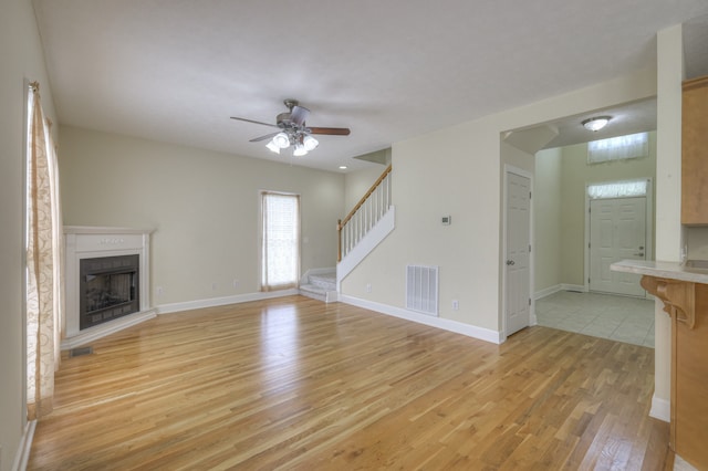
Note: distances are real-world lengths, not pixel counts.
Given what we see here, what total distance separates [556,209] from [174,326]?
8136 mm

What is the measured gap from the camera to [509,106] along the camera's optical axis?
3.67m

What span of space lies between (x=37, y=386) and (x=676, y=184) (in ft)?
15.1

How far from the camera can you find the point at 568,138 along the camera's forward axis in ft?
15.2

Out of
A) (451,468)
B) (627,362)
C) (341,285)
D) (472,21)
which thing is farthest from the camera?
(341,285)

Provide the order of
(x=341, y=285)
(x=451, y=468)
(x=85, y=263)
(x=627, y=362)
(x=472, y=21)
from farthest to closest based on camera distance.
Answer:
(x=341, y=285)
(x=85, y=263)
(x=627, y=362)
(x=472, y=21)
(x=451, y=468)

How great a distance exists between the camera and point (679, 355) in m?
1.98

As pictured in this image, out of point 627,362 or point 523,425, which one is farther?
point 627,362

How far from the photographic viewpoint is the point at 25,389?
191cm

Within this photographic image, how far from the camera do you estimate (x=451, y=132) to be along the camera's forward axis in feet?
14.4

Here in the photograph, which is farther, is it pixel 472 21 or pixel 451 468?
pixel 472 21

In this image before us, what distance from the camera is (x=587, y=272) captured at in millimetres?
6984

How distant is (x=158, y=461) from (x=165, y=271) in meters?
4.01

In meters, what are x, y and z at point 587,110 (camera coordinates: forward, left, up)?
(3.16, -2.39, 1.28)

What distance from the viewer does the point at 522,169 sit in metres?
4.33

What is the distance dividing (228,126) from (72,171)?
7.75ft

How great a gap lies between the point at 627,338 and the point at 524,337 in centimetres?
129

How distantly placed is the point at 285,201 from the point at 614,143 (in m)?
7.17

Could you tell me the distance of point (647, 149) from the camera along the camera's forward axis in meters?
6.18

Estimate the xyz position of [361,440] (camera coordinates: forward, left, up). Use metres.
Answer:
(2.07, -0.05, -1.37)

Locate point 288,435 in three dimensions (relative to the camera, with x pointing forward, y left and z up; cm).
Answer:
(212, 45, -137)

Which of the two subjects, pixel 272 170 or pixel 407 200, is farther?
pixel 272 170

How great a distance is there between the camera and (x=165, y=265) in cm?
523
